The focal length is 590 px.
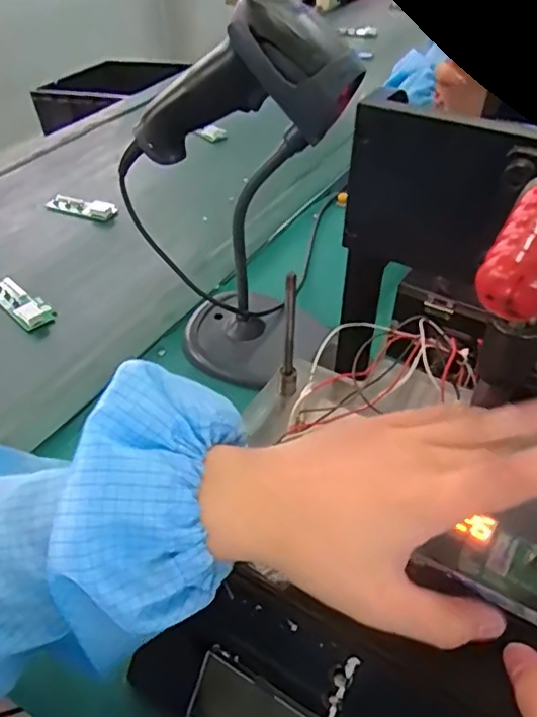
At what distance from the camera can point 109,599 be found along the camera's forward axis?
0.225 meters

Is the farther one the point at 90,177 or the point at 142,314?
the point at 90,177

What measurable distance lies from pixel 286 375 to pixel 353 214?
0.337ft

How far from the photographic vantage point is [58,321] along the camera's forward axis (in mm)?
615

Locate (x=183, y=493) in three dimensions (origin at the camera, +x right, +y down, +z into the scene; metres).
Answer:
(-0.034, 0.055, 0.239)

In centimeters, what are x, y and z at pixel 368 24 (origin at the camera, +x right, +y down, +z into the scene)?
(24.1, -80.3, 146.4)

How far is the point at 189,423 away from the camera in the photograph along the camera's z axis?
260mm

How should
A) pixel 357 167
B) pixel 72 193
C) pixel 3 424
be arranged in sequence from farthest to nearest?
pixel 72 193 > pixel 3 424 > pixel 357 167

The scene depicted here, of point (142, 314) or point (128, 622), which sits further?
point (142, 314)

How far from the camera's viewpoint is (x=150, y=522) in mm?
231

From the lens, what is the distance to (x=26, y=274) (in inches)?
27.01

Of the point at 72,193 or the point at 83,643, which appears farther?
the point at 72,193

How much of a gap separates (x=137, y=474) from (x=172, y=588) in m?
0.049

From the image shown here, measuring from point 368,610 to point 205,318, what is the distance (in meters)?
0.399

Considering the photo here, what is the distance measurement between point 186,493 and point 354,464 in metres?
0.070

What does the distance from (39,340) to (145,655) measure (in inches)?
13.96

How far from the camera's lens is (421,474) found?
24.2 cm

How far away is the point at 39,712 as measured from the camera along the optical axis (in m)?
0.335

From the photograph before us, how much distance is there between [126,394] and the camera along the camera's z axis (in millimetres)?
251

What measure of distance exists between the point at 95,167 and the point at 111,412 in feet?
2.377

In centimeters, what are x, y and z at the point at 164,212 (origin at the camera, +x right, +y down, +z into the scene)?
(-13.4, -18.7, 76.7)

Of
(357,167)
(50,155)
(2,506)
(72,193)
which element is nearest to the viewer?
(2,506)

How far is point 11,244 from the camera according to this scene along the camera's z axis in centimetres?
72.7
